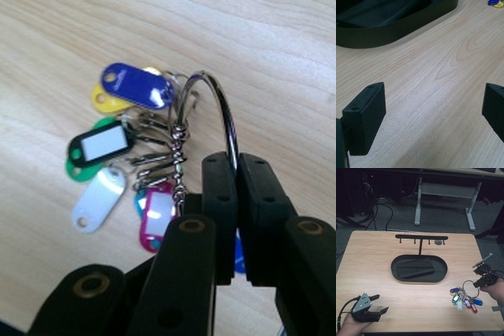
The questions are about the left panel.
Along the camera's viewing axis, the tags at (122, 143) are 19.2 centimetres out.
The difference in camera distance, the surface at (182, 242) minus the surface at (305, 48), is -11.7 centimetres.
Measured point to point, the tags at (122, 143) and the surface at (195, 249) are 13.5 centimetres apart.
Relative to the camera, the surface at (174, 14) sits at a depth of 19.1 centimetres.
